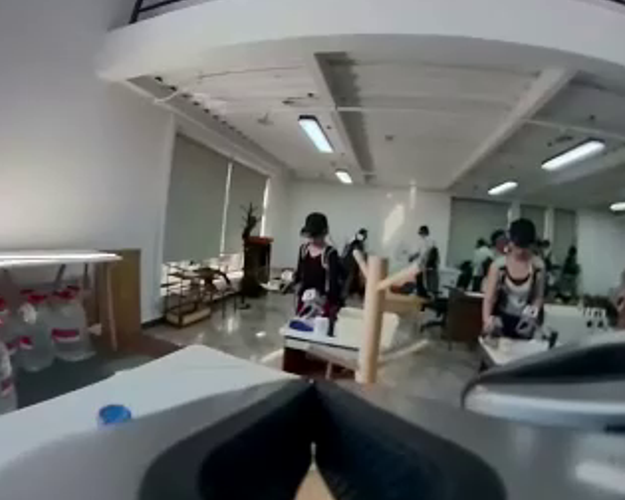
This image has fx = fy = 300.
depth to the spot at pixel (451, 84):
2.45 m.
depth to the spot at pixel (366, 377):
0.31 m.
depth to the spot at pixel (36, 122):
1.78 m.
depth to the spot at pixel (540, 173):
4.20 m.
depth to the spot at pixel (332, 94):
2.67 m.
